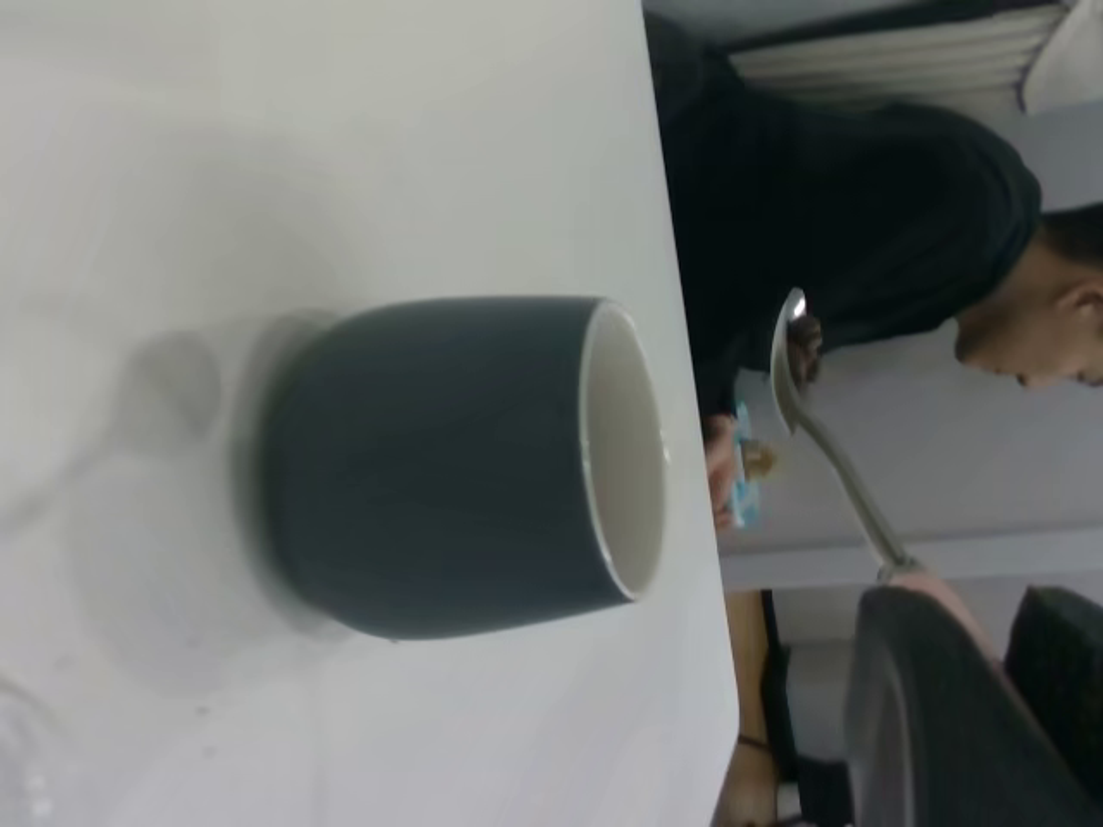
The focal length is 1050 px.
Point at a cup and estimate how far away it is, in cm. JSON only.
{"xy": [448, 464], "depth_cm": 24.1}
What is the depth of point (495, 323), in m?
0.258
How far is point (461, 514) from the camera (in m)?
0.241
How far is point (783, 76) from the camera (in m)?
1.191
